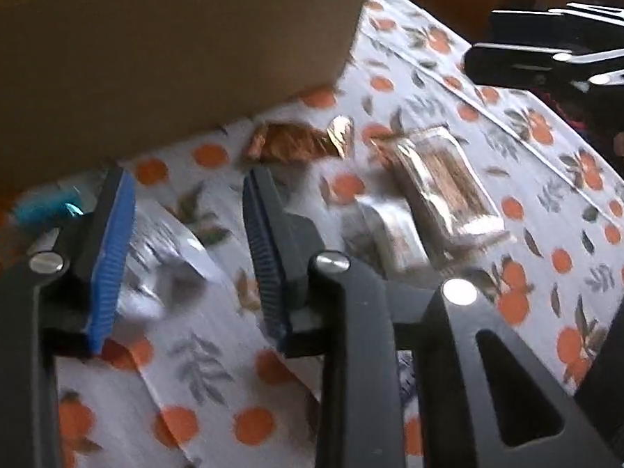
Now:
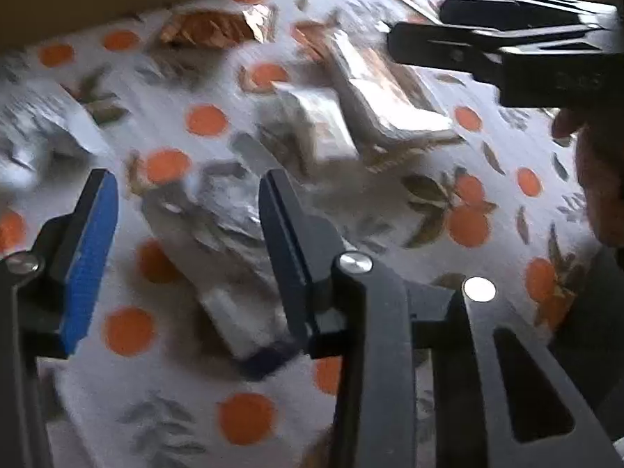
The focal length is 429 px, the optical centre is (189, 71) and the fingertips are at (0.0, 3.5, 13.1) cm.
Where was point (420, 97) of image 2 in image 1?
[477, 201]
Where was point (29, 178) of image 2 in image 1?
[156, 308]
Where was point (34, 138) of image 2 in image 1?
[156, 270]
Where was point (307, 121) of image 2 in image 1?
[388, 235]
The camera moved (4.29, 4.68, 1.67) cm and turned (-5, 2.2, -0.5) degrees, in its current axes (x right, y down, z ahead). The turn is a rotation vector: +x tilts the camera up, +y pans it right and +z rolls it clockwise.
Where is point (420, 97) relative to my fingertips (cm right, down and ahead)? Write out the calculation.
In image 1: (477, 201)
Lens distortion: too large to triangulate
Depth ≈ 20.3 cm
Right of the camera ≈ 12.3 cm
Down from the camera ≈ 1.4 cm
From the fingertips = (right, down, depth) - fingertips = (12.3, 1.4, 20.3) - (0.0, 3.5, 13.1) = (12.3, -2.1, 7.2) cm
Between the fingers? no
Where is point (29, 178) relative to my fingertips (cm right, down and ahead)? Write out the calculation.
In image 1: (156, 308)
Lens distortion: too large to triangulate
Depth ≈ 16.3 cm
Right of the camera ≈ -6.5 cm
Down from the camera ≈ 4.4 cm
From the fingertips = (right, down, depth) - fingertips = (-6.5, 4.4, 16.3) - (0.0, 3.5, 13.1) = (-6.5, 0.9, 3.2) cm
Between the fingers? no
